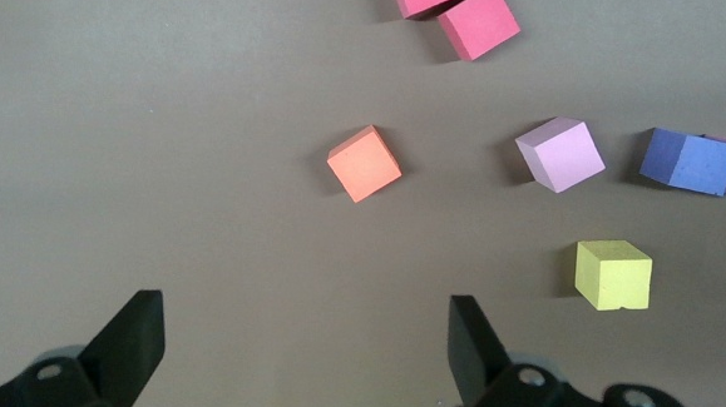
A tray lid slides in from the camera's right side. Which is hidden first: the orange block located at 363,162 or the purple block located at 561,153?
Answer: the purple block
If you had to nudge the purple block located at 561,153 into the gripper's reach, which direction, right or left, in the camera frame would you nudge it?
Answer: left
